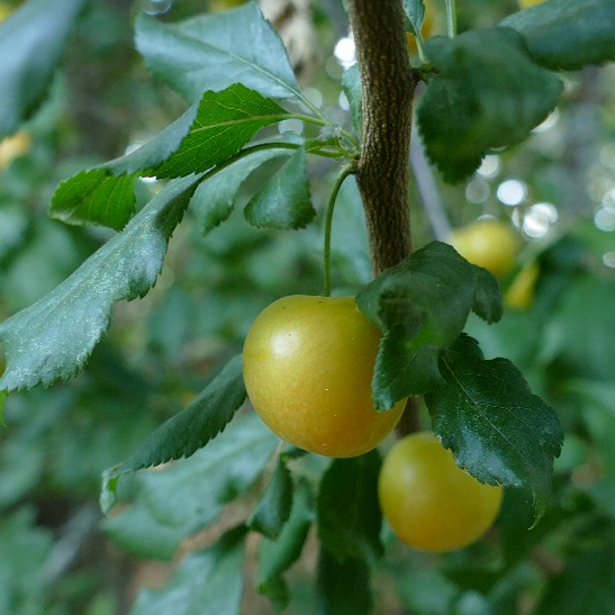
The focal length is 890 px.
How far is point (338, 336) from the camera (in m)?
0.12
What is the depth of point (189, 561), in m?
0.19
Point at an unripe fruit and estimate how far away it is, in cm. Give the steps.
Location: (317, 376)
Endpoints: (277, 300), (359, 454)
Span in the image = √((359 − 277)² + (454 − 300)²) = 174 px
Physical span ≈ 2.4 cm
Depth = focal length × physical span ÷ span in the image = 890 × 2.4 ÷ 174 = 12.3 cm
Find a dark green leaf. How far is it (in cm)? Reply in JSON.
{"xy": [90, 299], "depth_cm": 11.7}
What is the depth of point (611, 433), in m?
0.23
